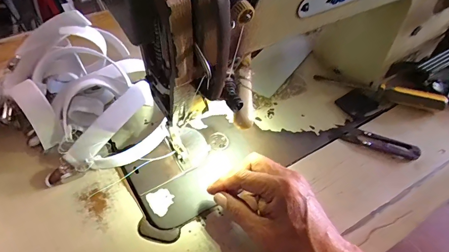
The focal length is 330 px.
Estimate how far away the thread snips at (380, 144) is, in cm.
40.7
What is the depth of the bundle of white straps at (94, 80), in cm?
38.6
